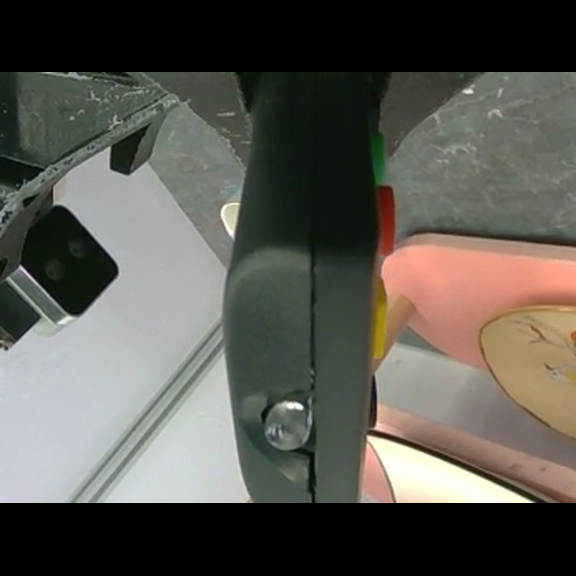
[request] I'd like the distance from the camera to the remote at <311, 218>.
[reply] ~6.4 cm
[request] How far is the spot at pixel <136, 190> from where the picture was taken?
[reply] ~87.4 cm
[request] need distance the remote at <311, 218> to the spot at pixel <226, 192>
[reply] ~71.4 cm
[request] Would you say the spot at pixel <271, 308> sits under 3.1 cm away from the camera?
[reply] No
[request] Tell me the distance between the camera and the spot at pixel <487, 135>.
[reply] ~45.6 cm
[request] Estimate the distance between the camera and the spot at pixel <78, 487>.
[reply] ~89.6 cm
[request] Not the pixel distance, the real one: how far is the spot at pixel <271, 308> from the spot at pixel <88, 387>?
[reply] ~86.7 cm
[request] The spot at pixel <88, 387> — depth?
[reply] ~88.1 cm
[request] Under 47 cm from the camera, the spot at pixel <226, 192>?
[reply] No
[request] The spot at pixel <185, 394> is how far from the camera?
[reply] ~96.6 cm
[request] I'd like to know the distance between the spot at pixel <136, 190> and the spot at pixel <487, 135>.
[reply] ~54.3 cm
